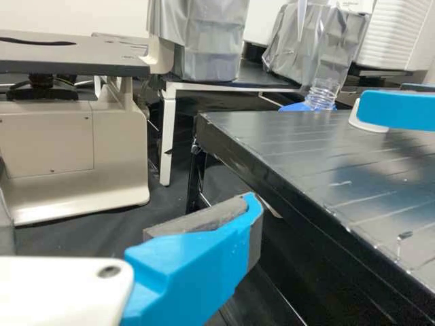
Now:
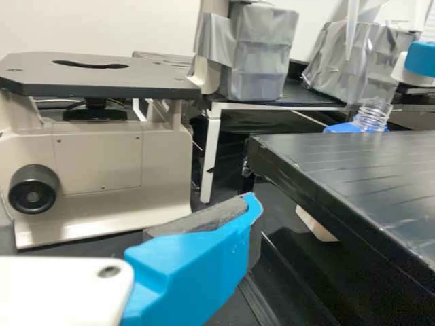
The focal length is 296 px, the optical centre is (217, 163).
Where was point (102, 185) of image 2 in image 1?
[51, 167]
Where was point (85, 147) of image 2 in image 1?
[30, 128]
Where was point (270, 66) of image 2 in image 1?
[224, 45]
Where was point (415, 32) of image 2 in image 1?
[365, 15]
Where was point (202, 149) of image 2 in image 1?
[159, 130]
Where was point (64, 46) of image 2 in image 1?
[16, 27]
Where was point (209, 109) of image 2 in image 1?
[164, 89]
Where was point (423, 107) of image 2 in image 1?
[376, 89]
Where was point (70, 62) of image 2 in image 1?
[12, 38]
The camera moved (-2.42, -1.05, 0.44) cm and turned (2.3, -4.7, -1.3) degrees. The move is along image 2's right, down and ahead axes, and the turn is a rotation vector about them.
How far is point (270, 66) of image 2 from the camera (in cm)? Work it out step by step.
Same point in image 1: (224, 45)
Lens distortion: small
With the camera's turn undone = (224, 45) rotated by (-2.3, 4.7, 1.3) degrees = (251, 58)
Shift in x = 251 - 270 = -19 px
Pixels from centre = 251 - 217 = 34 px
Depth = (focal length * move right - pixels from centre * move ahead) / shift = (296 * (-2.42) - 34 * 0.44) / (-19) = (-716.32 - 14.96) / (-19) = -731.28 / (-19) = 38.5 cm
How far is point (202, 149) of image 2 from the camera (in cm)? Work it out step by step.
Same point in image 1: (159, 130)
Lens distortion: small
With the camera's turn undone = (159, 130) rotated by (-2.3, 4.7, 1.3) degrees = (185, 141)
Shift in x = 185 - 202 = -17 px
Pixels from centre = 185 - 217 = -32 px
Depth = (focal length * move right - pixels from centre * move ahead) / shift = (296 * (-2.42) - (-32) * 0.44) / (-17) = (-716.32 - (-14.08)) / (-17) = -702.24 / (-17) = 41.3 cm
